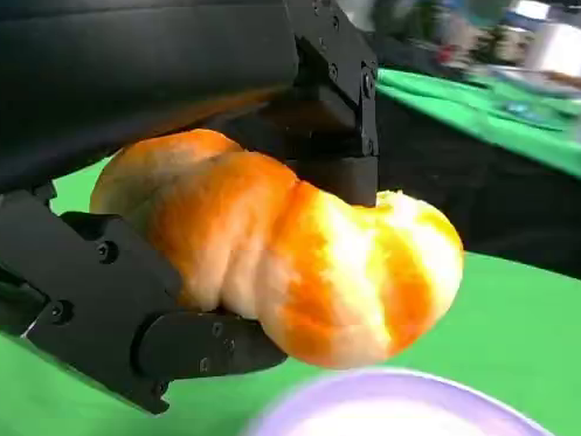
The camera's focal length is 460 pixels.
(1) Which of the blurred plate at 417,435 and point 506,165 is at the greater distance from the camera?
Solution: point 506,165
(2) Give the depth of point 200,389 relative to the camera. Use cm.
Solution: 24.7 centimetres
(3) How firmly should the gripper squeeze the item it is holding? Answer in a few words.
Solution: Gently, so it isn't crushed
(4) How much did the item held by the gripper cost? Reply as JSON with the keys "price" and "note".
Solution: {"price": null, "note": "The photo doesn't show what it cost."}
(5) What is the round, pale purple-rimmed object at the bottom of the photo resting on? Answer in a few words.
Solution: The green surface
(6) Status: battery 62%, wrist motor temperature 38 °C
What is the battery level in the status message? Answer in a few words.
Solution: 62%
